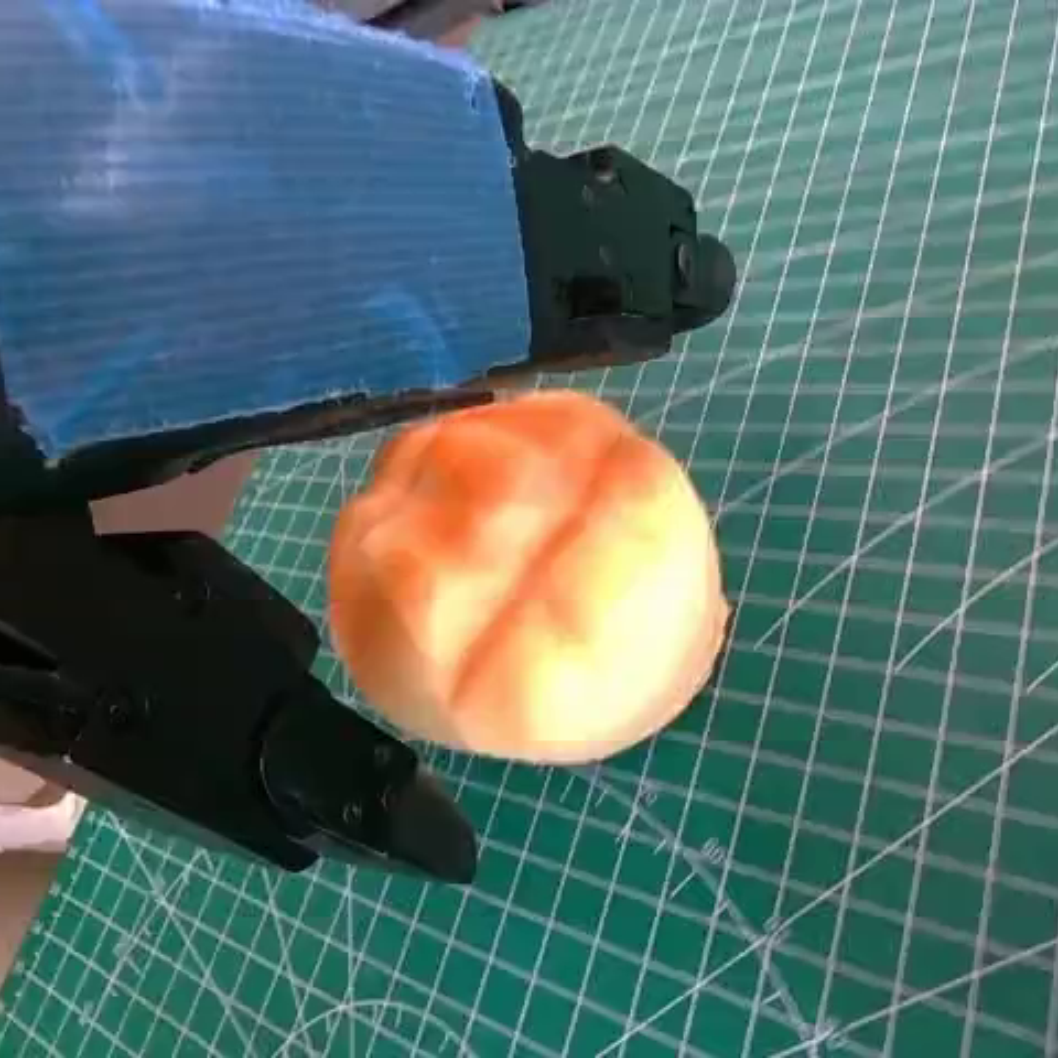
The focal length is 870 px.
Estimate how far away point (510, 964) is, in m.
0.158
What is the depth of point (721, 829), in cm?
15.0
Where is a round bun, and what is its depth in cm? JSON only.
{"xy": [527, 607], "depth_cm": 14.4}
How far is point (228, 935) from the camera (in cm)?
19.3
